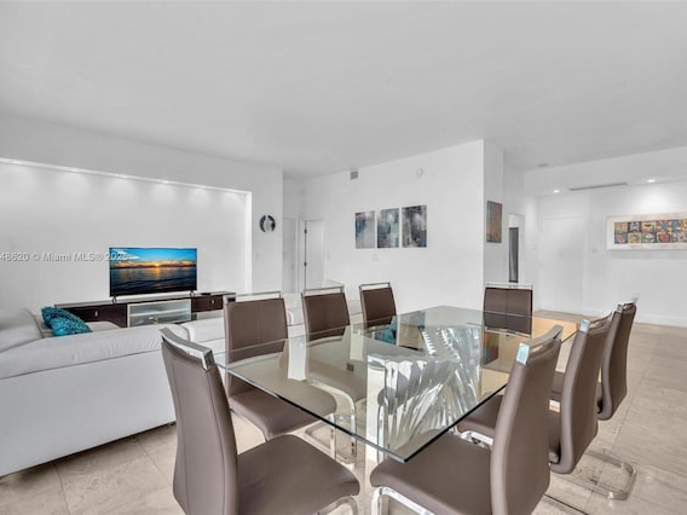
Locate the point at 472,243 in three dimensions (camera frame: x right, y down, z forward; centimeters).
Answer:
(178, -19, 481)

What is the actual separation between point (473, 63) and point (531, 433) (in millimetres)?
2751

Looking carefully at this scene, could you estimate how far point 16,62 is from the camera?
9.90 feet

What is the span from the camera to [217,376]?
3.11ft

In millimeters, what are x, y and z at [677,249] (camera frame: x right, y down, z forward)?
(5529, -129, 5626)

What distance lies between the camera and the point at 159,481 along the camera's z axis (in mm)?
1986

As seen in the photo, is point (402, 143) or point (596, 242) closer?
point (402, 143)

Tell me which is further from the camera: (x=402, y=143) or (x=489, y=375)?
(x=402, y=143)

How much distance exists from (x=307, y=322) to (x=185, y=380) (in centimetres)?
168

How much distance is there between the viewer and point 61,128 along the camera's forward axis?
4.50 m

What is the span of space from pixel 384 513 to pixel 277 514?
2.92ft

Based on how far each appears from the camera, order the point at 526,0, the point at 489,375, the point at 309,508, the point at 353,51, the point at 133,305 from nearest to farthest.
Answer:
the point at 309,508, the point at 489,375, the point at 526,0, the point at 353,51, the point at 133,305

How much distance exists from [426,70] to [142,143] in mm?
4067

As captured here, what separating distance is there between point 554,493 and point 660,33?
3025 mm

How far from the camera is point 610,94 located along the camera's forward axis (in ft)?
10.7

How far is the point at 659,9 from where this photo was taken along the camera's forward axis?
6.94 ft

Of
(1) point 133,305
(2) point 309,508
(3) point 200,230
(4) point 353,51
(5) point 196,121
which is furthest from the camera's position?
(3) point 200,230

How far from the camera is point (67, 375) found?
6.81ft

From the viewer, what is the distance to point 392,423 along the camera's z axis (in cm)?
128

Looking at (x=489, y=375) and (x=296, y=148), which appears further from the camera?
(x=296, y=148)

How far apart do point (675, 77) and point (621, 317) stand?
106 inches

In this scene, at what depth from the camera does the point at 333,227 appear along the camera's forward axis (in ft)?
23.0

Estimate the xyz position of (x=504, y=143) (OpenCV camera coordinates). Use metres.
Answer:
(2.22, -1.56, 4.78)
